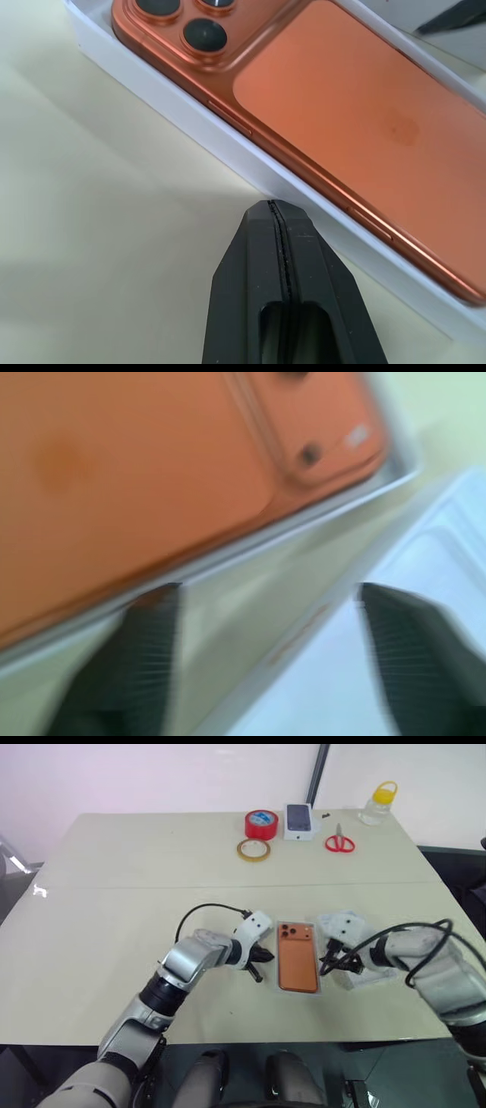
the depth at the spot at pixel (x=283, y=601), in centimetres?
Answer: 15.7 cm.
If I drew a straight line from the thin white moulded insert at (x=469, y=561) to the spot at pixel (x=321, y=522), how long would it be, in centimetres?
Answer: 8.0 cm.
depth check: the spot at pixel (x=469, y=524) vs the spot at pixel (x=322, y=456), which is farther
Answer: The spot at pixel (x=469, y=524).
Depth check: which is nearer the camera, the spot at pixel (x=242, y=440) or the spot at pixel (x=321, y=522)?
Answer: The spot at pixel (x=242, y=440).
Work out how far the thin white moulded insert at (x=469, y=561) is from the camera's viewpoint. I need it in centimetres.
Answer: 18.0 cm.
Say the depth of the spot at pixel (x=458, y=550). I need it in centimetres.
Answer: 18.0 cm.
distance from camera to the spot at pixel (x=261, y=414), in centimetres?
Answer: 14.0 cm.
